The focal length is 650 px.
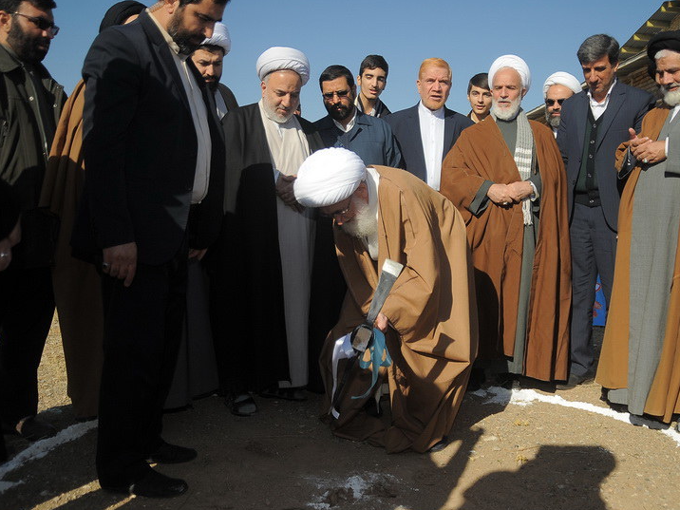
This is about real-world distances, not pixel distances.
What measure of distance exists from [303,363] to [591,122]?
2668 mm

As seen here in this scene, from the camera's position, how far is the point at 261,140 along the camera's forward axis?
4.19 m

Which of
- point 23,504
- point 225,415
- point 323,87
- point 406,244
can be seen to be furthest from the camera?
point 323,87

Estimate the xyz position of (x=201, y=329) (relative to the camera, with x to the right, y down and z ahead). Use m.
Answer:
(-0.86, 0.46, 4.17)

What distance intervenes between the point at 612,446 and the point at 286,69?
115 inches

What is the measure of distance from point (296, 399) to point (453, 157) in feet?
6.66

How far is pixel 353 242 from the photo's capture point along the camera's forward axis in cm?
373

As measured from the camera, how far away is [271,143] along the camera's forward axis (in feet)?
13.9

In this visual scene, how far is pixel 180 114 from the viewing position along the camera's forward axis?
2888 millimetres

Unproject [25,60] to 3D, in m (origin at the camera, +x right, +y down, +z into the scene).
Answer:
(-1.70, -1.06, 3.65)

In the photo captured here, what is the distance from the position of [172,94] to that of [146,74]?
0.42 ft

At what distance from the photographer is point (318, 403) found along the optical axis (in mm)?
4323

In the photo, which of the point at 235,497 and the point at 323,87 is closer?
the point at 235,497

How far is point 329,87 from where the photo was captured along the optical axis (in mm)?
5168

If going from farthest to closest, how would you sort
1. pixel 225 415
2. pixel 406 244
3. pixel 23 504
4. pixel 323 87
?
pixel 323 87 > pixel 225 415 > pixel 406 244 > pixel 23 504

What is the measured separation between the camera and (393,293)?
330cm

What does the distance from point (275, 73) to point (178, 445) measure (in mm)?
2287

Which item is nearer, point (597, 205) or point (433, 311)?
point (433, 311)

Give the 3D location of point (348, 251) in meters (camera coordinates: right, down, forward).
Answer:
(0.05, -0.02, 3.75)

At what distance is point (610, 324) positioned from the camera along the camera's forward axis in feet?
13.0

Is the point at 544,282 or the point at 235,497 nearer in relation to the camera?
the point at 235,497

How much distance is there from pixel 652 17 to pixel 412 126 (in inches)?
300

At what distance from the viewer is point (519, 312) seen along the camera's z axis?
4.39 m
